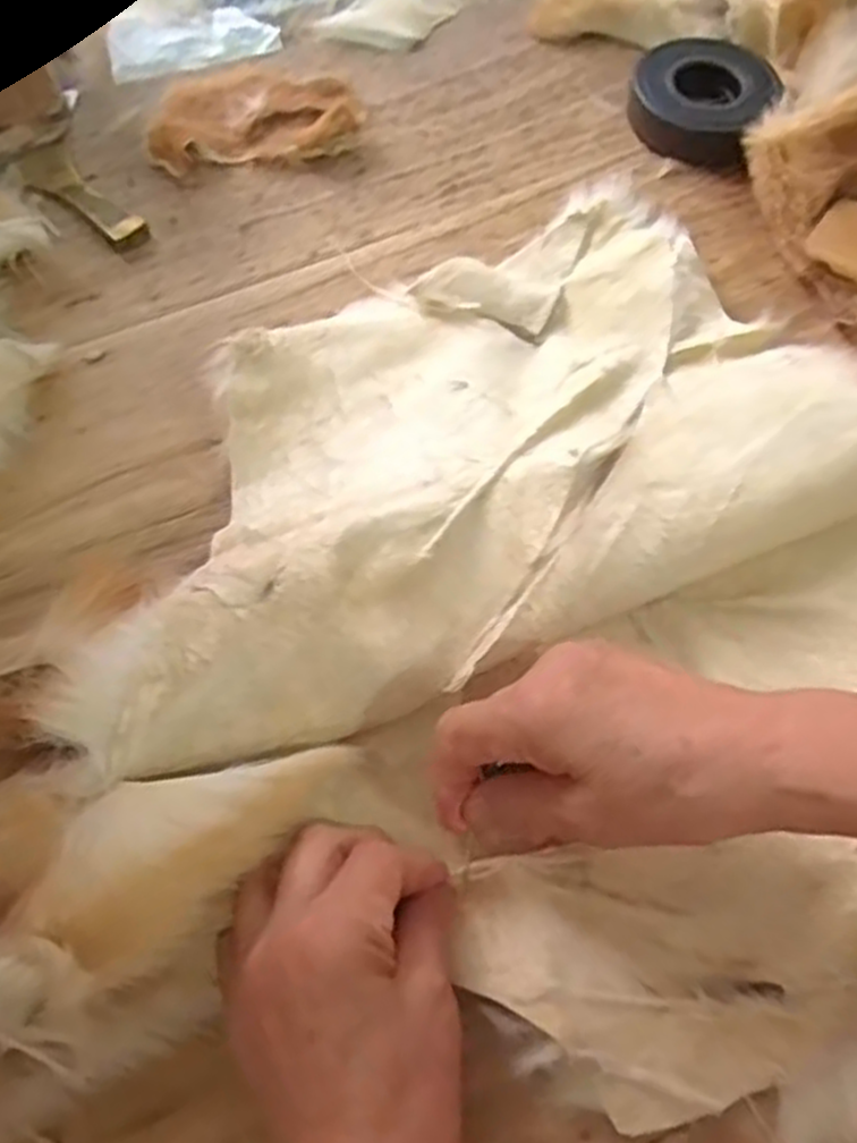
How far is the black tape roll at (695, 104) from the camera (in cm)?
54.5
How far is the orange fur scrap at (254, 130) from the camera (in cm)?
53.6
